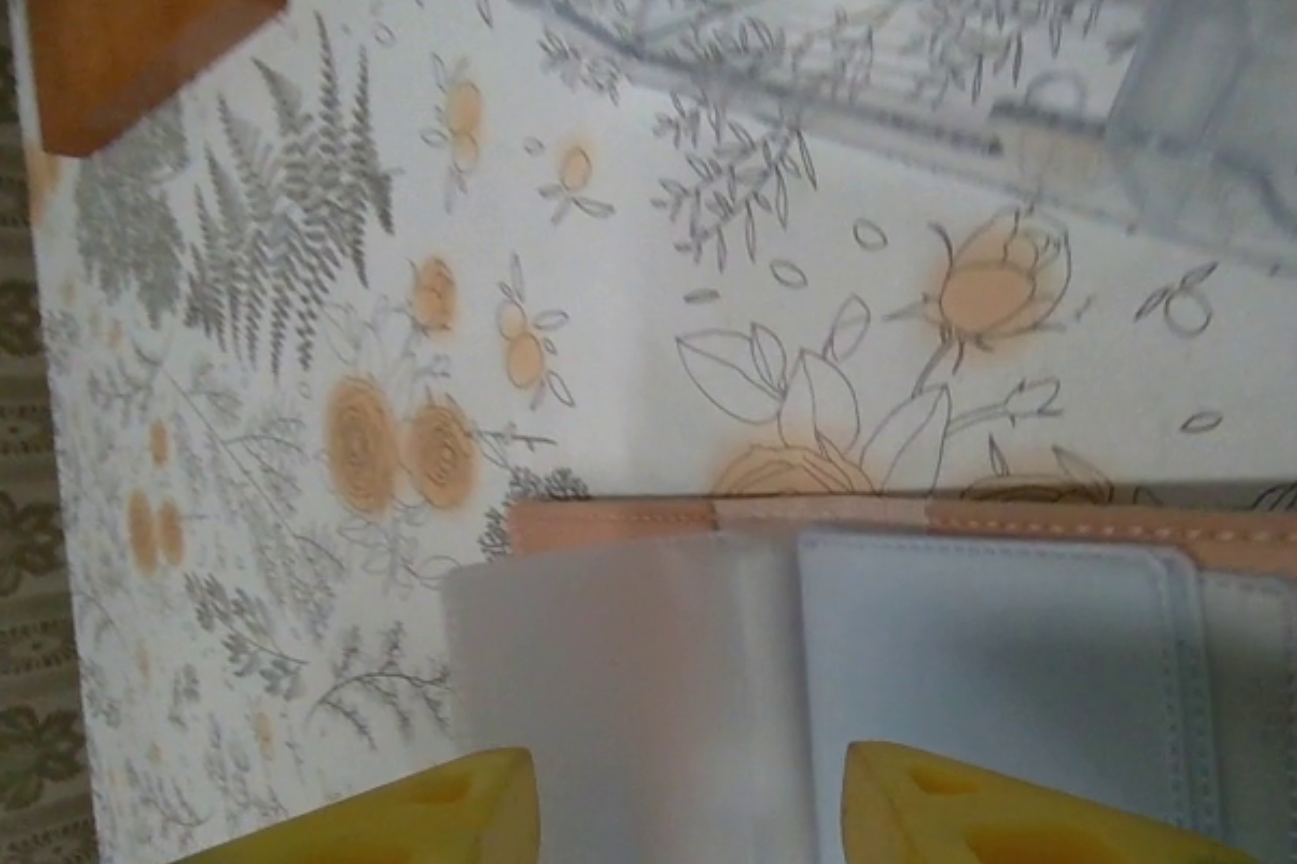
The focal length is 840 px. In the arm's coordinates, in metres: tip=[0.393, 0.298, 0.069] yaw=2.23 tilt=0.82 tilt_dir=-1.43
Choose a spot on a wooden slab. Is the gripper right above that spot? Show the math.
Wooden slab: pixel (126, 24)
Where the gripper would land: (914, 676)
Offset right in the picture ≈ -0.275 m
Offset up in the picture ≈ 0.178 m
Picture right, in the arm's axes = (cos(yaw), sin(yaw)) = (cos(2.23), sin(2.23)) = (-0.612, 0.790)
Picture up, in the arm's axes = (-sin(yaw), cos(yaw)) = (-0.790, -0.612)
Move = offset right · picture right + offset up · picture up = -0.275 · (-0.612, 0.790) + 0.178 · (-0.790, -0.612) = (0.028, -0.326) m
Goal = tip + move = (0.393, 0.298) + (0.028, -0.326) = (0.421, -0.028) m
Distance to move = √(0.028² + (-0.326)²) = 0.327 m
Lined up (within 0.02 m)? 0.327 ≥ 0.02, so no
